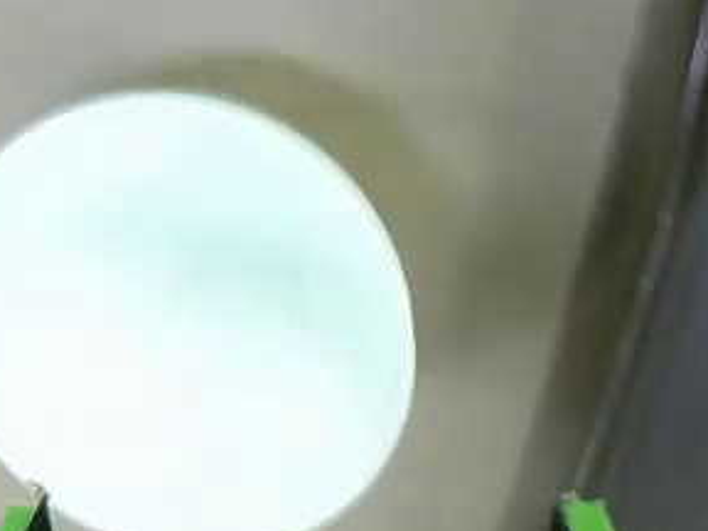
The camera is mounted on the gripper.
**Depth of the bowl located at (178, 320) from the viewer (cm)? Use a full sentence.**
The bowl located at (178, 320) is at a depth of 19.3 cm.

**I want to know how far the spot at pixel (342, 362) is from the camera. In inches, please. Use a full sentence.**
From where the picture was taken, the spot at pixel (342, 362) is about 7.6 in away.

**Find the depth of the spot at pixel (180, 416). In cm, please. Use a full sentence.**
The range from the camera to the spot at pixel (180, 416) is 20.1 cm.

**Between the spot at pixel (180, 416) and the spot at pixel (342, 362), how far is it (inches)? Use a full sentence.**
Going straight from the spot at pixel (342, 362) to the spot at pixel (180, 416) covers 1.6 in.

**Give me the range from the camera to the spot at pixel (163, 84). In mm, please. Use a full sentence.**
Relative to the camera, the spot at pixel (163, 84) sits at a depth of 225 mm.

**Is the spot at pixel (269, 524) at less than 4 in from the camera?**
no

